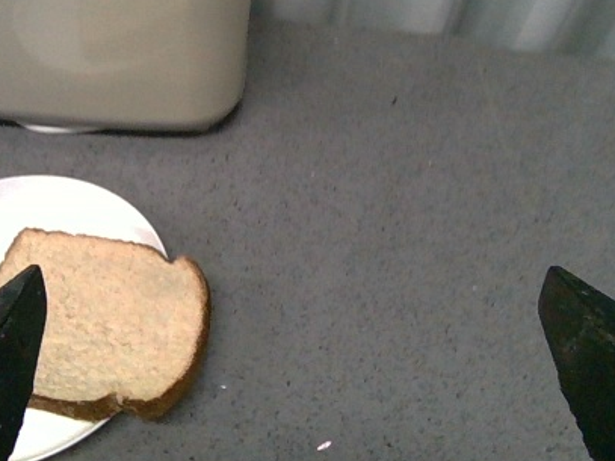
### left/right distance from the fingertips to the bread at (129, 310)
Give it in inches. Leave out the unit. Count right as positive.
-2.6

### In the approach direction, what's the distance between the fingertips and the bread at (129, 310), in inches? Leave out the unit.
6.6

### For alignment with the bread at (129, 310), how much vertical motion in the tool frame does the gripper need, in inches? Leave out the unit. Positive means down.
6.9

